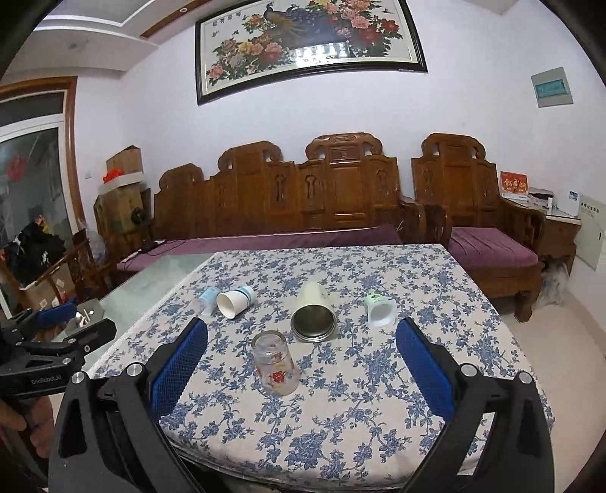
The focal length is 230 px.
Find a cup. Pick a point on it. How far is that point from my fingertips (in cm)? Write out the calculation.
Where the fingertips would meet: at (303, 320), depth ≈ 12.9 cm
Cup: at (232, 302), depth ≈ 54.0 cm
Forward = object depth − fingertip depth = 54.0 − 12.9 = 41.1 cm
Right of the fingertips ≈ -16.9 cm
Down from the fingertips ≈ 7.5 cm
Distance = √(forward² + right² + down²) = √(41.1² + (-16.9)² + 7.5²) = 45.1 cm
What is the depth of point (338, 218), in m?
1.534
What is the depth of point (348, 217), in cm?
151.6
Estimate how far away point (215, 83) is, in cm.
143.5
